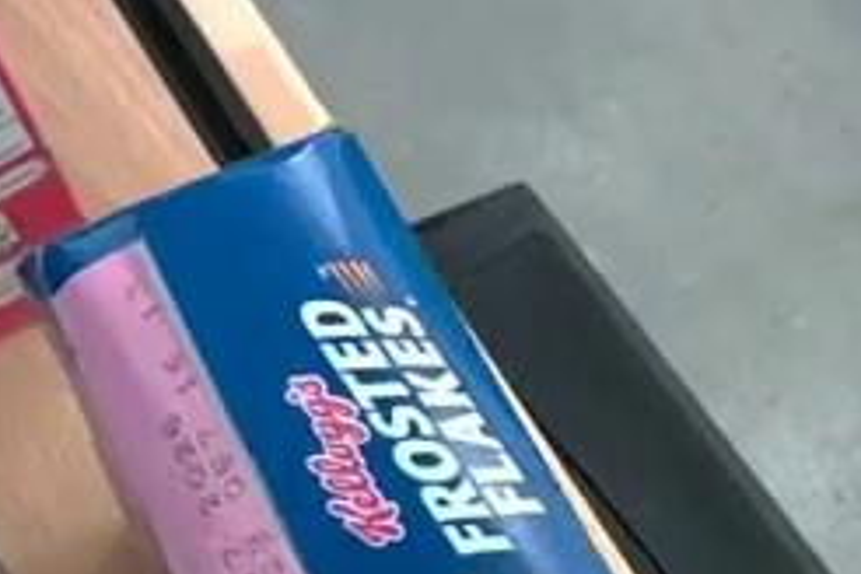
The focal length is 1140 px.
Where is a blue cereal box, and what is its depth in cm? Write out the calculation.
Position in the image: (330, 470)
Endpoints: (155, 534), (487, 370)
Span in the image = √((487 − 155)² + (534 − 370)²) = 370 px
Actual span ≈ 4.0 cm
Depth = focal length × actual span ÷ span in the image = 1140 × 4.0 ÷ 370 = 12.3 cm
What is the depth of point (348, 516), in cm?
11.2
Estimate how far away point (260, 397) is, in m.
0.114
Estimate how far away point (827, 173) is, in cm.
129.7
